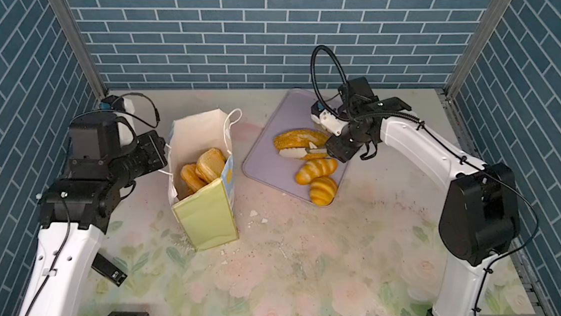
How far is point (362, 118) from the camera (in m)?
0.699
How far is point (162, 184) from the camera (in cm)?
70.7
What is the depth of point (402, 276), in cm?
85.8
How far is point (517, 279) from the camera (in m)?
0.854
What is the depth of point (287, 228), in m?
0.934
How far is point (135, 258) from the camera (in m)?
0.886
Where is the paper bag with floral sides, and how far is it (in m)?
(200, 155), 0.851 m
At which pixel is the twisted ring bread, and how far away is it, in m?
(190, 180), 0.834 m
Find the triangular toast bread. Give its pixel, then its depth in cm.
(209, 167), 82.3 cm
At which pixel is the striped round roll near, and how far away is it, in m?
(323, 189), 0.951 m
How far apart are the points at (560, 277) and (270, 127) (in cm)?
79.2
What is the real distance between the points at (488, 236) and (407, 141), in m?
0.180
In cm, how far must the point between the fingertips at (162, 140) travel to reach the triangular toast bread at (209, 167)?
13.4
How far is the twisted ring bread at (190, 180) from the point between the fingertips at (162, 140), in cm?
14.0
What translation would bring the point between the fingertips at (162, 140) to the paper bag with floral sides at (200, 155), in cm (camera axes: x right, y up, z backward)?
5.6, -3.9, -11.3
